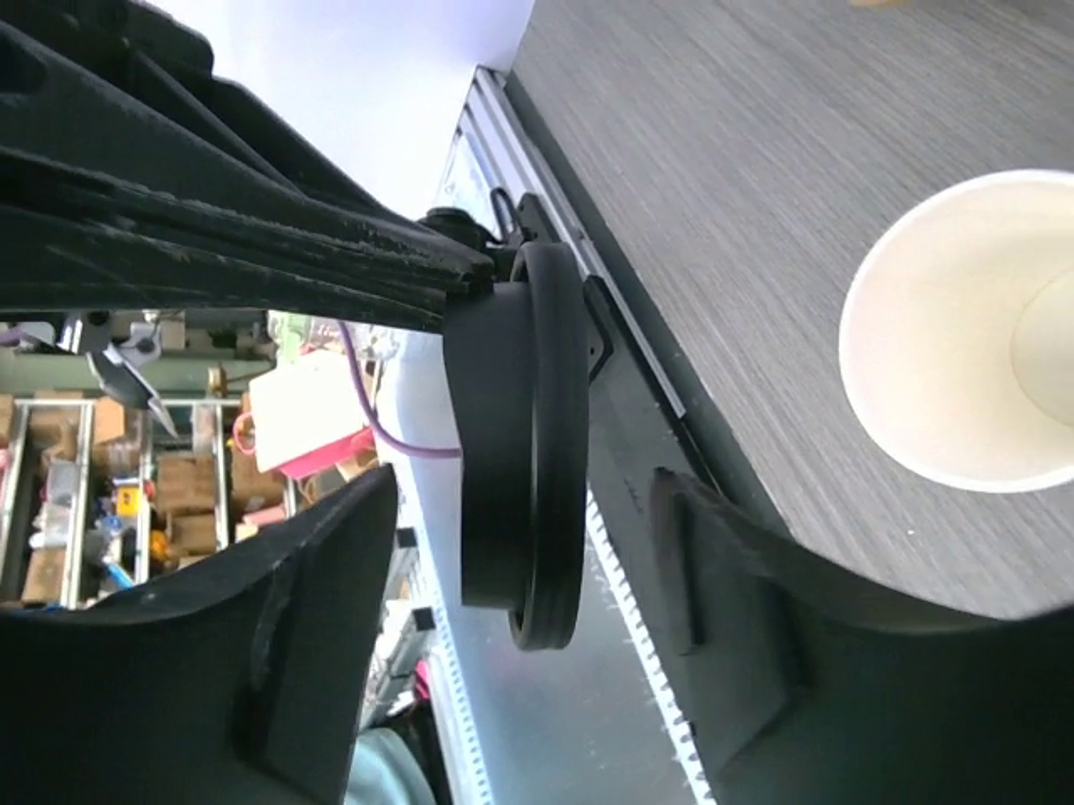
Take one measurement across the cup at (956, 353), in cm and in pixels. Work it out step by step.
Physical size ≈ 8.6 cm
Opposite edges: (956, 185), (956, 487)
Size in the image = 487 − 185 = 302 px
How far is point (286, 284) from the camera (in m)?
0.117
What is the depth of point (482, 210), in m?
0.699
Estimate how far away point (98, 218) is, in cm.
10.2
